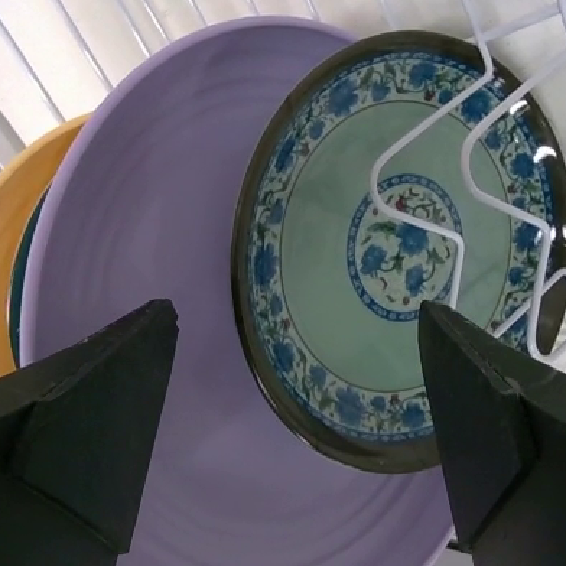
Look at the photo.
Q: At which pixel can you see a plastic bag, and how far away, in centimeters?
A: Not in frame.
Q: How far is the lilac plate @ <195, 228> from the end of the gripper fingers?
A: Roughly 4.0 centimetres.
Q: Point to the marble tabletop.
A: Not visible.
